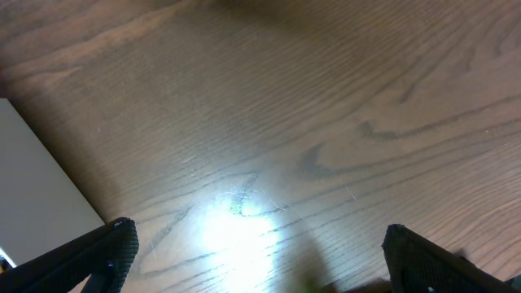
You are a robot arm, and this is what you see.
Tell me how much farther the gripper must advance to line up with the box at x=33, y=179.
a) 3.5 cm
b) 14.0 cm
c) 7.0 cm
b) 14.0 cm
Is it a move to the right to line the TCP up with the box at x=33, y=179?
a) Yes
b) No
b) No
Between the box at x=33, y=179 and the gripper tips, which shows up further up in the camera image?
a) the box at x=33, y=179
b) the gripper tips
a) the box at x=33, y=179
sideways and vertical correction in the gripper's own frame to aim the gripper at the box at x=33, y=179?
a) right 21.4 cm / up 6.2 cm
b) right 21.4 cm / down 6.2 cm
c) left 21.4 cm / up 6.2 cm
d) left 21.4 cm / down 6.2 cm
d) left 21.4 cm / down 6.2 cm
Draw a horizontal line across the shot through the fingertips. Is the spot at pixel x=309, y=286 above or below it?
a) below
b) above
a) below
